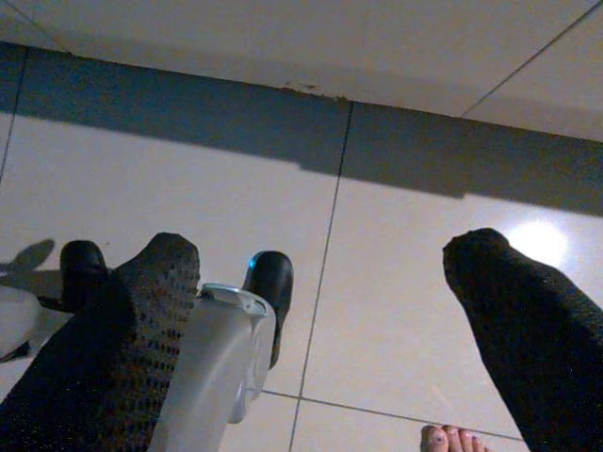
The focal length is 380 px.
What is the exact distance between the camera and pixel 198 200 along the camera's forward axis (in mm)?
617

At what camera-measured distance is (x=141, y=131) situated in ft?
2.018

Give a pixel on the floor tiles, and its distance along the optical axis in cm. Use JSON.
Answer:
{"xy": [235, 180], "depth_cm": 61.4}

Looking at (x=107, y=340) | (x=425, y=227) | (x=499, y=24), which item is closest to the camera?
(x=107, y=340)

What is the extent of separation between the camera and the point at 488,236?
90mm

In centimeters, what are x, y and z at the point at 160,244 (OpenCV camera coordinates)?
(-3.4, 0.6, 8.8)

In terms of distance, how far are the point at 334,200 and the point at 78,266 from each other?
0.391 metres

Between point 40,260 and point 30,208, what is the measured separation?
8.8cm

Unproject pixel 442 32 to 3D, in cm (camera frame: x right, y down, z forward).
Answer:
(13.2, -17.9, 36.1)

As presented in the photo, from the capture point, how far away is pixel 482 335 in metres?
0.084

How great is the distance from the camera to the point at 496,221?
23.41 inches

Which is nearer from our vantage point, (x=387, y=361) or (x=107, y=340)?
(x=107, y=340)

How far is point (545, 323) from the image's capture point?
0.212ft

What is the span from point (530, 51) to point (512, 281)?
38.2 centimetres

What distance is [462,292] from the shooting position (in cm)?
9.3

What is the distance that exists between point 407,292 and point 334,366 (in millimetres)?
166

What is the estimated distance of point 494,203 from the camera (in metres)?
0.593

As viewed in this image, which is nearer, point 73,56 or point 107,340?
point 107,340
